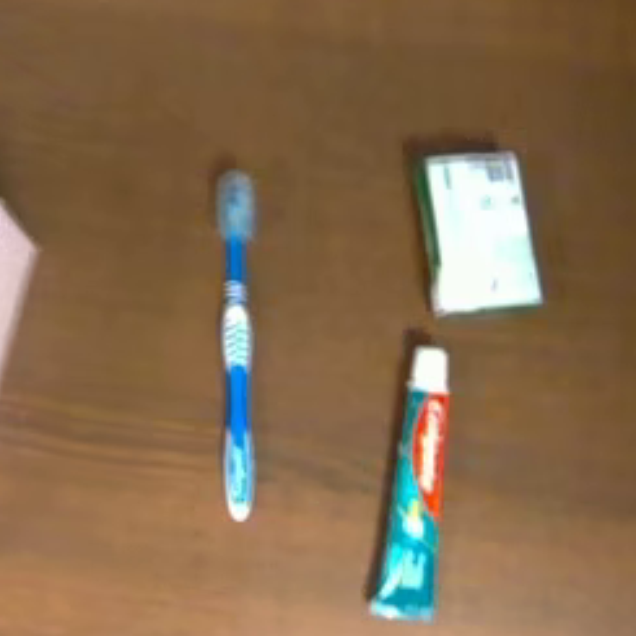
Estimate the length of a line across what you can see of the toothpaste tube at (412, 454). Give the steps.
True size: about 14.4 cm
Edges: (402, 619), (420, 350)
Size in the image = sqrt((420 - 402)^2 + (619 - 350)^2) = 270 px
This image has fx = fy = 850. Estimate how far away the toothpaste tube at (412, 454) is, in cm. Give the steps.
Depth = focal length * true size / size in the image = 850 * 14.4 / 270 = 45.3 cm
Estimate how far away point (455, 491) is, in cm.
47.0
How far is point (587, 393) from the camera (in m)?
0.481
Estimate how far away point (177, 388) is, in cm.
47.7
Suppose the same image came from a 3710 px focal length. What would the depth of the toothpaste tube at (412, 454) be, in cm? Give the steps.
Depth = focal length * true size / size in the image = 3710 * 14.4 / 270 = 197.9 cm
